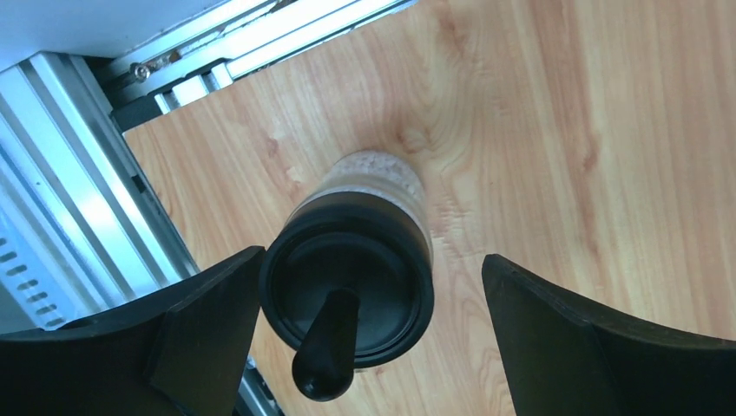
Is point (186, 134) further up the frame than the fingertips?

yes

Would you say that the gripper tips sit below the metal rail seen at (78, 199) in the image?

yes

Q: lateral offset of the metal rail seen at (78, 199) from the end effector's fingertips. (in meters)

0.197 m left

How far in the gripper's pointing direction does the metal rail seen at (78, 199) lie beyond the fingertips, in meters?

0.078 m

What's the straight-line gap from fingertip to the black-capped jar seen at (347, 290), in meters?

0.026 m

